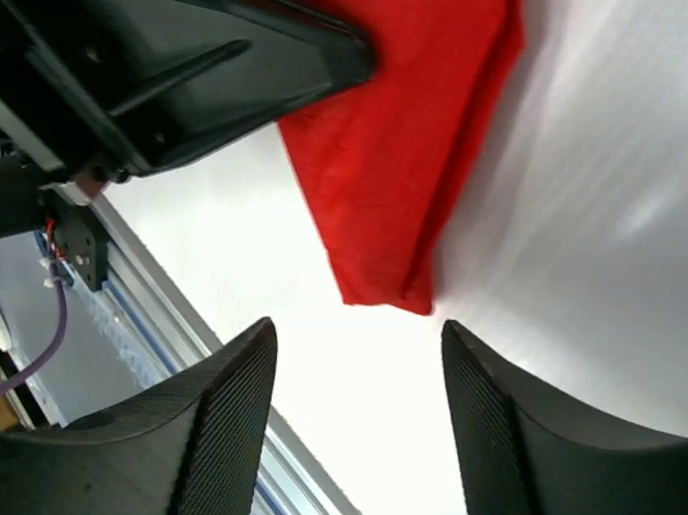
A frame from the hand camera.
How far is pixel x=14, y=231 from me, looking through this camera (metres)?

0.407 metres from the camera.

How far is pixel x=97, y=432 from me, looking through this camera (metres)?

0.064 metres from the camera.

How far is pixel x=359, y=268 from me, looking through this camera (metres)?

0.173 metres from the camera.

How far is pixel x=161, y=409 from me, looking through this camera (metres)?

0.079 metres from the camera.

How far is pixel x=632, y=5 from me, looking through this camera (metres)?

0.110 metres from the camera.

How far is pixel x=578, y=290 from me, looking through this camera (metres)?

0.138 metres from the camera.

